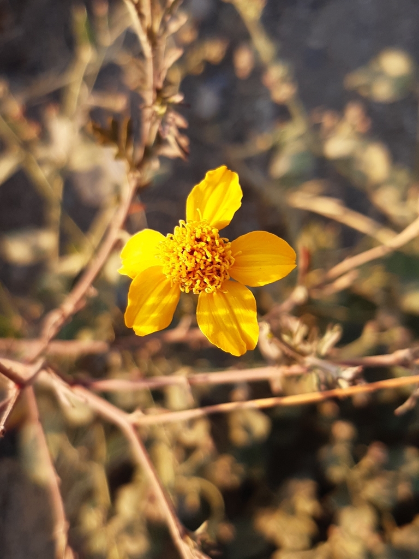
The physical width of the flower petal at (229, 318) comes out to 10 millimeters.
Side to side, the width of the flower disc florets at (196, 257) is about 12 millimeters.
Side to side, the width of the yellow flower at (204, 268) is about 28 millimeters.
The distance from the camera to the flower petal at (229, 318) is 99 millimeters.
